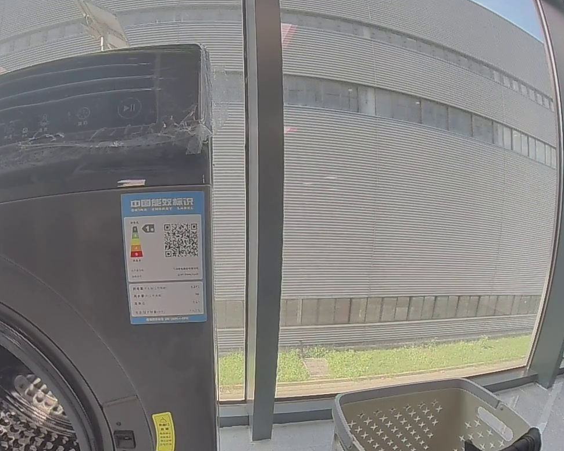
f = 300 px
Q1. I'd like the distance from the camera to the surface at column 346, row 334. Answer in cm. Leave out the unit.
A1. 103.9

Q2. I'd like the distance from the camera to the surface at column 379, row 431. Answer in cm. Leave out the unit.
A2. 58.4

Q3. I'd like the distance from the camera to the surface at column 48, row 291. Answer in cm. Leave out the unit.
A3. 21.4

Q4. I'd like the distance from the camera to the surface at column 177, row 265. Answer in cm. Leave out the unit.
A4. 24.0

Q5. I'd like the distance from the camera to the surface at column 133, row 157. Answer in cm. Leave out the unit.
A5. 22.6

Q6. I'd like the distance from the camera to the surface at column 495, row 330. Answer in cm. Leave out the unit.
A6. 123.9

Q7. Estimate, in the real 3D scene, the distance from the surface at column 48, row 291 to the surface at column 177, row 265. Answer in cm. Leave out the unit.
A7. 12.2

